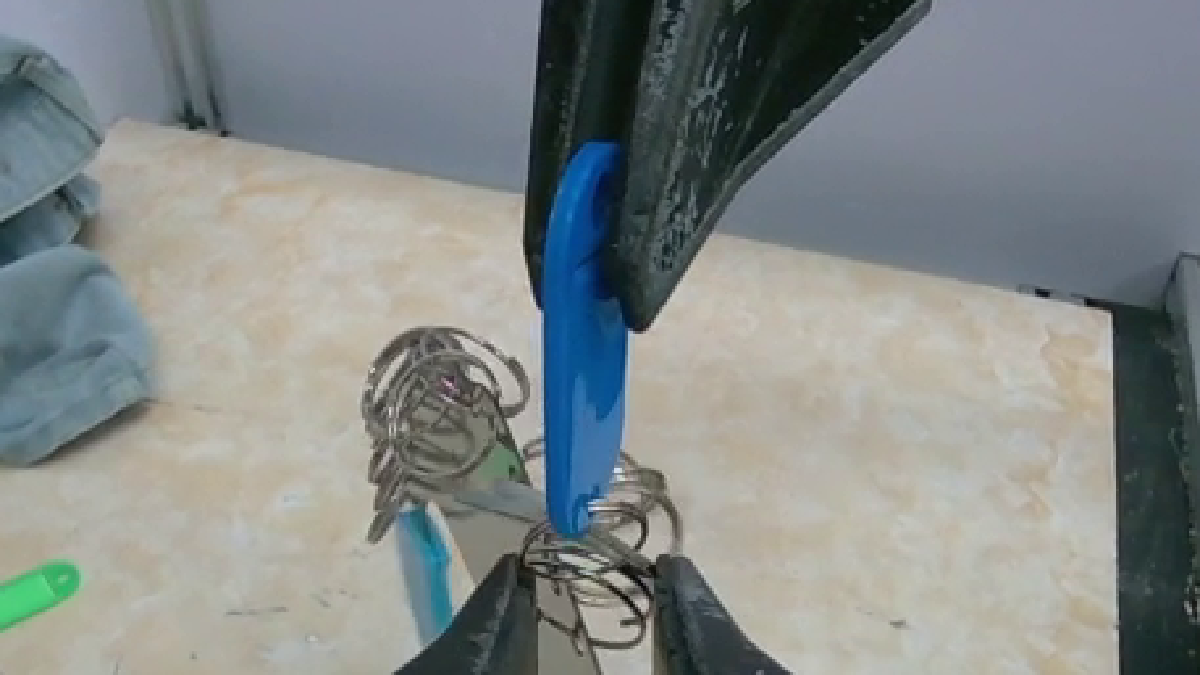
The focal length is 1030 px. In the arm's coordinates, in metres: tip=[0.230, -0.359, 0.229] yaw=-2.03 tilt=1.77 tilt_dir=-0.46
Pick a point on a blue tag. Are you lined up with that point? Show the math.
Blue tag: at (586, 337)
Spot straight below the gripper: (597, 583)
Gap right in the picture ≈ -0.001 m
Gap up in the picture ≈ -0.009 m (measured in the arm's xy plane; from this camera angle, the point appears above the landing spot)
Picture right, in the arm's axes = (cos(yaw), sin(yaw)) = (cos(-2.03), sin(-2.03)) = (-0.443, -0.896)
Picture up, in the arm's axes = (-sin(yaw), cos(yaw)) = (0.896, -0.443)
Move = gap right × picture right + gap up × picture up = -0.001 × (-0.443, -0.896) + (-0.009) × (0.896, -0.443) = (-0.008, 0.005) m
Target = tip + move = (0.230, -0.359) + (-0.008, 0.005) = (0.222, -0.354) m
Length of the move = √((-0.008)² + 0.005²) = 0.009 m
Lined up (within 0.02 m)? 0.009 < 0.02, so yes
